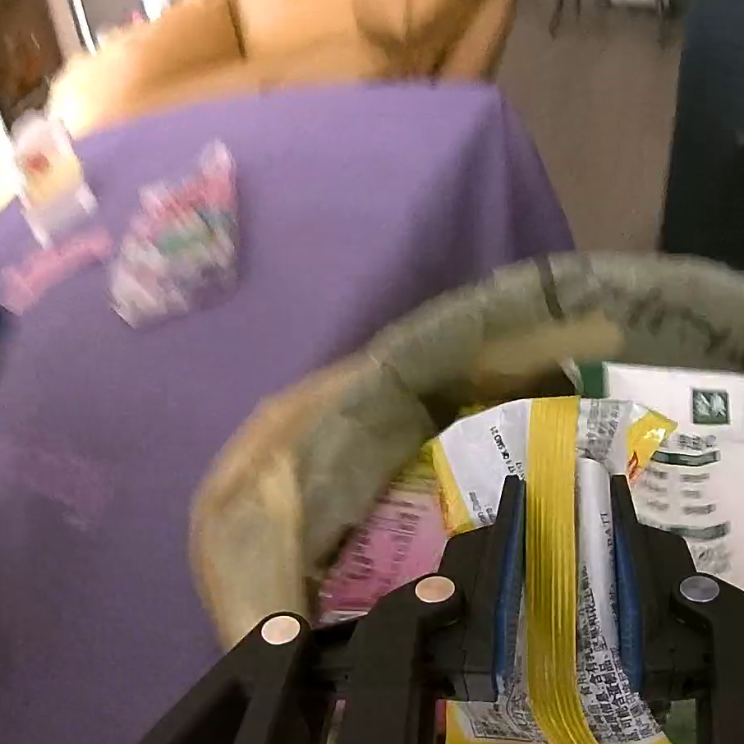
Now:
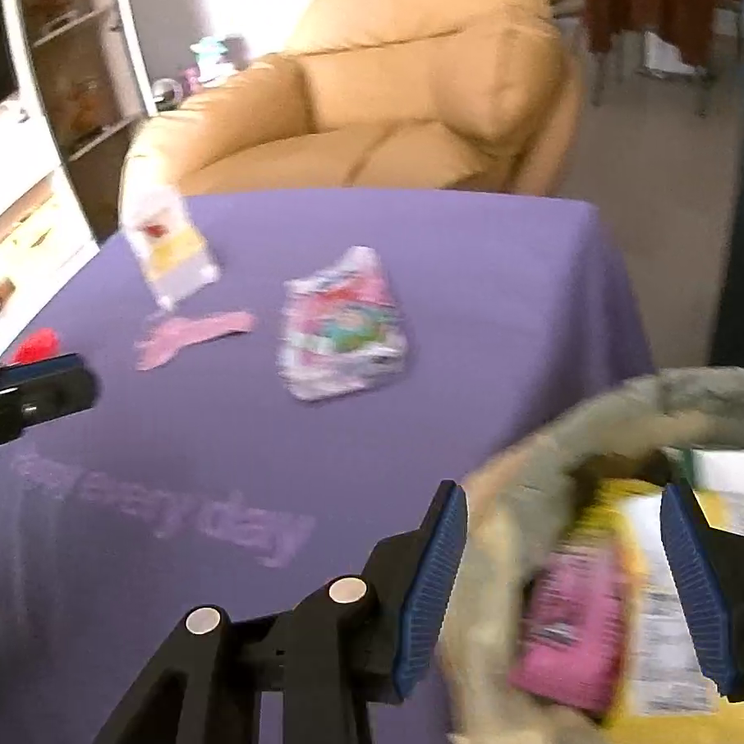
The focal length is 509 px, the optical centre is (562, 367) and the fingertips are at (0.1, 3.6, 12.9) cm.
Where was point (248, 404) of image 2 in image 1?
[85, 338]
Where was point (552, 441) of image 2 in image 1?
[387, 353]
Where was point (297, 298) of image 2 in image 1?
[145, 211]
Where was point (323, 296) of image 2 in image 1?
[171, 205]
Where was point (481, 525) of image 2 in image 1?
[263, 469]
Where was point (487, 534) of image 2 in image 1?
[270, 481]
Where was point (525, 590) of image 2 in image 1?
[323, 556]
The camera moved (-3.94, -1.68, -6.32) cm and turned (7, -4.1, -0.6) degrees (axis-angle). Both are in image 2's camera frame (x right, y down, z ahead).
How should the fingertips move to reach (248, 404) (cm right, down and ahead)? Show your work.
Match in image 1: (85, 338)
Lens distortion: too large to triangulate
Depth ≈ 23.7 cm
Right of the camera ≈ -16.9 cm
Down from the camera ≈ 2.0 cm
Offset = (right, down, depth) - fingertips = (-16.9, 2.0, 23.7) - (0.1, 3.6, 12.9) = (-17.0, -1.6, 10.8) cm
Between the fingers? no
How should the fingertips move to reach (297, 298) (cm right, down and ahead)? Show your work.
Match in image 1: (145, 211)
Lens distortion: too large to triangulate
Depth ≈ 27.6 cm
Right of the camera ≈ -16.0 cm
Down from the camera ≈ -4.2 cm
Offset = (right, down, depth) - fingertips = (-16.0, -4.2, 27.6) - (0.1, 3.6, 12.9) = (-16.1, -7.8, 14.7) cm
Between the fingers? no
